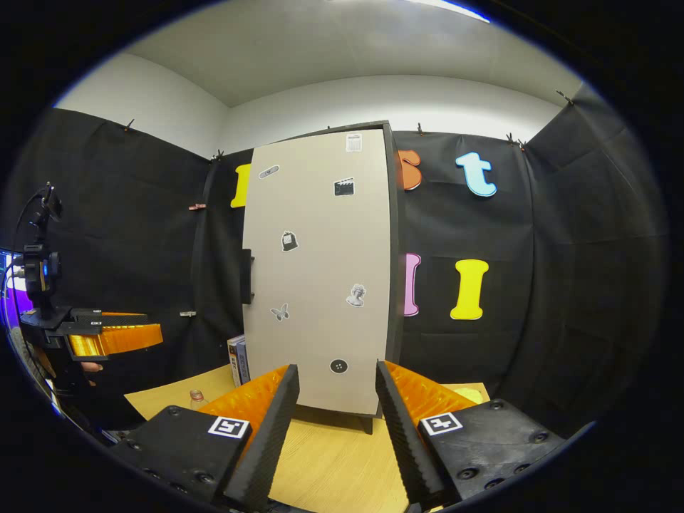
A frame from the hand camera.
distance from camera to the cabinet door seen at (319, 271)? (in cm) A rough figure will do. Maybe 49 cm.
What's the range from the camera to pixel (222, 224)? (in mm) The depth is 1181 mm.
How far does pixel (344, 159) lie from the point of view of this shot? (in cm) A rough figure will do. Maybe 49 cm.
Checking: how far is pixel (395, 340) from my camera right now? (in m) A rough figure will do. I'd say 0.43 m.
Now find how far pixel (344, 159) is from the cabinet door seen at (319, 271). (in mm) I'd say 294 mm.
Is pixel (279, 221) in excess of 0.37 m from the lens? Yes.
